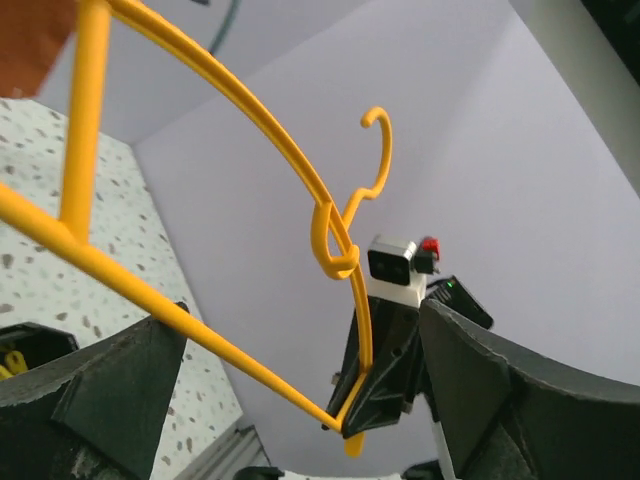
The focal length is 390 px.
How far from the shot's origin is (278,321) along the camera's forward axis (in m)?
0.880

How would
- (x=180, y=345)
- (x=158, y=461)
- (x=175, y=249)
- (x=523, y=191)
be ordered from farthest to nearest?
1. (x=175, y=249)
2. (x=523, y=191)
3. (x=158, y=461)
4. (x=180, y=345)

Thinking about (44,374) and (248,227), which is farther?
(248,227)

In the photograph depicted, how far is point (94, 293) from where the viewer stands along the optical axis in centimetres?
62.5

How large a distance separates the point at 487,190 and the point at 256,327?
0.581m

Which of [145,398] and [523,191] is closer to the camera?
[145,398]

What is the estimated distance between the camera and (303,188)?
0.896 m

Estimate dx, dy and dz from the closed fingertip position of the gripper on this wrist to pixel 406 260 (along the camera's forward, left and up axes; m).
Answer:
(0.202, -0.080, 0.009)

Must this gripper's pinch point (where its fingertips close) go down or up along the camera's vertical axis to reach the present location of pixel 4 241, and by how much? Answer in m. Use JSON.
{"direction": "up", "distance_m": 0.027}

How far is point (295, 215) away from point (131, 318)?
1.303ft

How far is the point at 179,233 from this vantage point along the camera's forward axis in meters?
0.938

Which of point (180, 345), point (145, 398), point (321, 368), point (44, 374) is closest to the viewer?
point (44, 374)

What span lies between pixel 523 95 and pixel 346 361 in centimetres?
73.3

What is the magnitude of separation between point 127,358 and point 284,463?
2.894ft

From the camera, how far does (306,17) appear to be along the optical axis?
2.747ft

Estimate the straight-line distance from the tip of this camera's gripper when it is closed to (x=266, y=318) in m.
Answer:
0.762

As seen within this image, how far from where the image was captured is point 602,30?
1.932m

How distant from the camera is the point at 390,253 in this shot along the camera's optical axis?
1.164 feet

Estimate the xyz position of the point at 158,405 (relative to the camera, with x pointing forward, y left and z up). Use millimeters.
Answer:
(119, 52, -50)

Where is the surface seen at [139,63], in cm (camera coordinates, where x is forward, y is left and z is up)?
(74.7, 36.2, 34.8)

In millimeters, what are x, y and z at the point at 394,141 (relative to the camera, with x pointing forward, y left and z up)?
(842, -147, 220)

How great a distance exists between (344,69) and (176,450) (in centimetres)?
82.2

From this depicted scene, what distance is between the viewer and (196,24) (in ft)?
2.371

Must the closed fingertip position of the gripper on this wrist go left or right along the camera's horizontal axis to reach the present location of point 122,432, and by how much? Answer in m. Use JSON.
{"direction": "left", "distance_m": 0.044}

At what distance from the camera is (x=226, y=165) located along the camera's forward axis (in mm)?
932

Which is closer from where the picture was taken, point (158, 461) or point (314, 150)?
point (158, 461)

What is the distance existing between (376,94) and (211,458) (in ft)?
2.628
